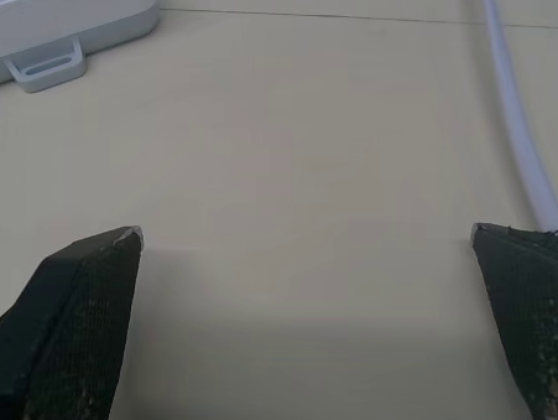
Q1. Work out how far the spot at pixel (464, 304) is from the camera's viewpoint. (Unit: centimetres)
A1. 10.1 centimetres

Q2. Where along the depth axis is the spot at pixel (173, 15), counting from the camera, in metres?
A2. 0.179 metres

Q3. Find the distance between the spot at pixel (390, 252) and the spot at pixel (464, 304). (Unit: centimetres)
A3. 1.9 centimetres

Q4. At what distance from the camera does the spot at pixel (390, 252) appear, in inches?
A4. 4.3 inches

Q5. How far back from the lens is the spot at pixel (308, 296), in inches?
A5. 4.1 inches

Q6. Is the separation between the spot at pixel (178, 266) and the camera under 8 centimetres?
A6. No

